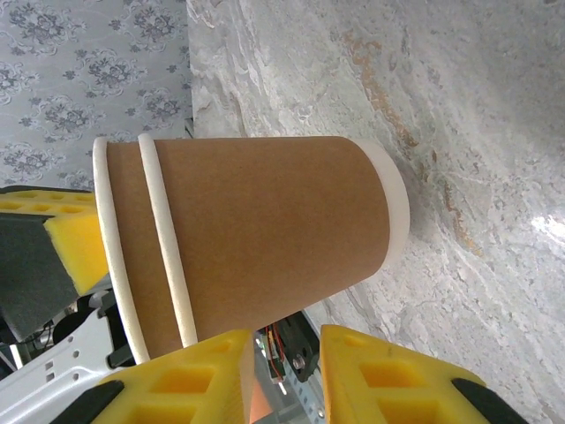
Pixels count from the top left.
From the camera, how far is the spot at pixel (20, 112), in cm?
Around 43.7 cm.
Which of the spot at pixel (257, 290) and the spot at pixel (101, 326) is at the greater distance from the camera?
The farther one is the spot at pixel (101, 326).
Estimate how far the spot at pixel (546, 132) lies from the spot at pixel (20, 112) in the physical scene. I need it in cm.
54.3 cm or so.
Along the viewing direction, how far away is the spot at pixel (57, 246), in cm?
It's about 13.7 cm away.
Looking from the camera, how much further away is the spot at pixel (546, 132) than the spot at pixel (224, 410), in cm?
5.2 cm, approximately.
